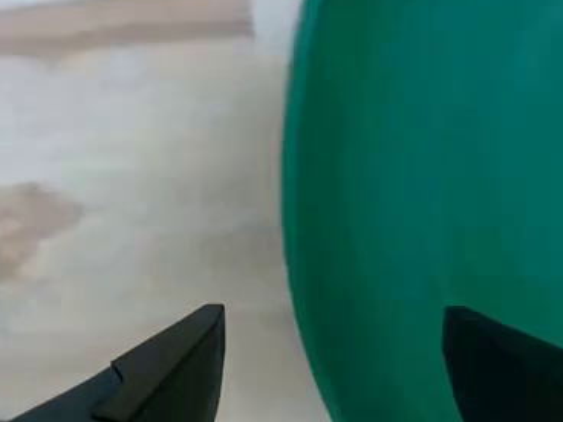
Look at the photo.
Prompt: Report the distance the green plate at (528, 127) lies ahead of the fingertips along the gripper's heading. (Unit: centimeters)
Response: ~3.2 cm

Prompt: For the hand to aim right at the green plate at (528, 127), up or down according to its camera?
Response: up

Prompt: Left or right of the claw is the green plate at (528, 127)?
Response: right

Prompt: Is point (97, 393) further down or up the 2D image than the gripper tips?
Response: down

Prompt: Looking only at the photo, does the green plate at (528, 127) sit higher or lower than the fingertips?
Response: higher

